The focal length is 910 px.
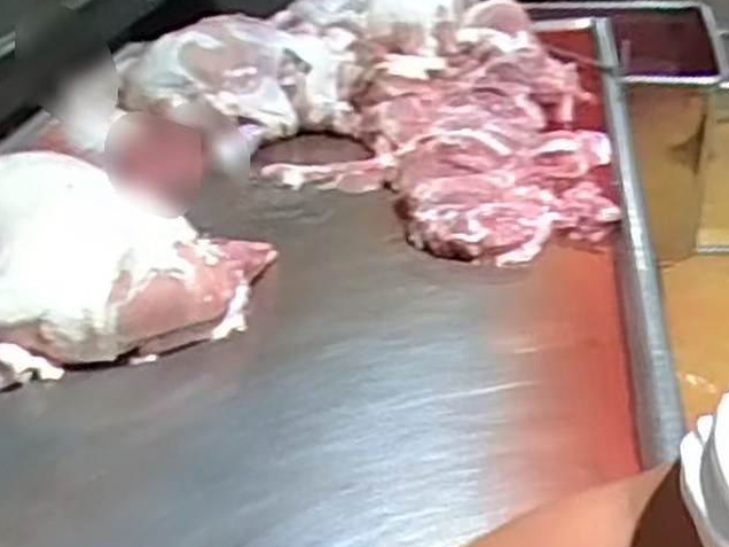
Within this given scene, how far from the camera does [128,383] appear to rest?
3.361 ft

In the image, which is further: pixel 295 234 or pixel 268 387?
pixel 295 234

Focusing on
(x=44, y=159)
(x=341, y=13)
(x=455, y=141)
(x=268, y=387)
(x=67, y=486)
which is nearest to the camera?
(x=67, y=486)

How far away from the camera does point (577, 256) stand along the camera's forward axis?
1.215 meters

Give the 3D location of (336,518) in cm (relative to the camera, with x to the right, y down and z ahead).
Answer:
(-2.5, 22.1, 81.9)

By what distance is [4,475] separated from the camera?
0.900 meters

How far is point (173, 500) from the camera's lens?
84.5cm

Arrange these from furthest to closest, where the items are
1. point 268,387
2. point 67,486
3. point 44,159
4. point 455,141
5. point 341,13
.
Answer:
point 341,13
point 455,141
point 44,159
point 268,387
point 67,486

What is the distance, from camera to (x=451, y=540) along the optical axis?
31.81 inches

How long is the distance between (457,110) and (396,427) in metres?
0.712

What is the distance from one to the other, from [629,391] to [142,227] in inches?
22.73

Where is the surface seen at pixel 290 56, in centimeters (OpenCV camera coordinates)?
(-12.8, -37.5, 156.5)

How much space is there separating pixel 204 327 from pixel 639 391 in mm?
486

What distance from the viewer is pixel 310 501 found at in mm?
835

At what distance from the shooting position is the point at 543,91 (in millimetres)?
1563

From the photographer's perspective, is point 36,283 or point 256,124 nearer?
point 36,283

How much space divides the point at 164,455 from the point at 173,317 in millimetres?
191

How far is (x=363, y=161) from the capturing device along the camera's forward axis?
57.26 inches

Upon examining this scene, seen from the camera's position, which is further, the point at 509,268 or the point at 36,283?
the point at 509,268

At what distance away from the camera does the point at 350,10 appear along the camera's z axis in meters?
1.618

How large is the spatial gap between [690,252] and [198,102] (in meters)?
1.695

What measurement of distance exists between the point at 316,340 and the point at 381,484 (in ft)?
0.868

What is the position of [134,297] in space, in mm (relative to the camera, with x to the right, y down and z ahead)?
(-258, 27, 1005)
